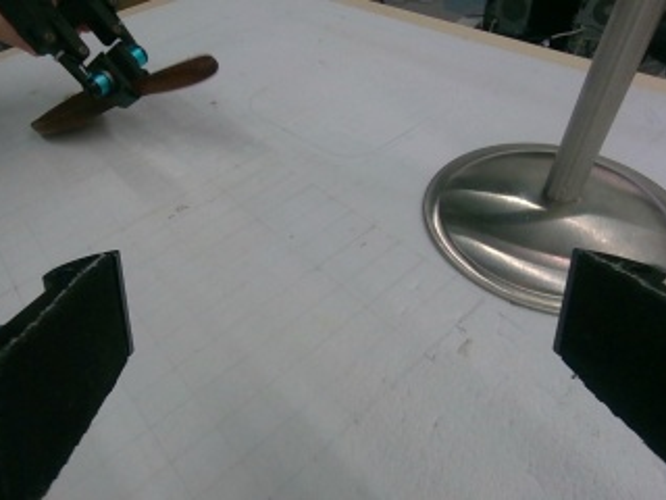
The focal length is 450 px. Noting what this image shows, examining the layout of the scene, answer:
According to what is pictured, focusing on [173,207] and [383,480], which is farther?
[173,207]

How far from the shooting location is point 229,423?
0.197m

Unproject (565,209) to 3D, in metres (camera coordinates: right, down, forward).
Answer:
(0.133, -0.023, 0.272)

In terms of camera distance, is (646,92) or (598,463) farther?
(646,92)

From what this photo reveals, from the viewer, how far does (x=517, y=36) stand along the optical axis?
1.535 m

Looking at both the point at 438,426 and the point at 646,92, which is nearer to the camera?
the point at 438,426

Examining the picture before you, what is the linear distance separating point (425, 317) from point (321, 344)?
0.180ft

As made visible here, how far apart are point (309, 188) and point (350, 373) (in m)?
0.142

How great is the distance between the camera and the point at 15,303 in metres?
0.248

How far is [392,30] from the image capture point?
1.619 feet

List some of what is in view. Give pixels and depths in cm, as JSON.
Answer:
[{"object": "spatula", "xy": [165, 73], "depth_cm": 33.4}]

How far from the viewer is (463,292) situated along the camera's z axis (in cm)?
24.5

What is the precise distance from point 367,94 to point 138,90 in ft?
0.625

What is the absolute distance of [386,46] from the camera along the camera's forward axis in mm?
466

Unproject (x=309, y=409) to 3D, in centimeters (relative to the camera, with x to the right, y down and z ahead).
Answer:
(-1.1, 7.1, 20.2)

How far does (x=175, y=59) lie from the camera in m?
0.478

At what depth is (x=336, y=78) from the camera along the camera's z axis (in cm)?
42.4

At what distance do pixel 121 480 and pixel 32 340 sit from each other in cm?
15.6
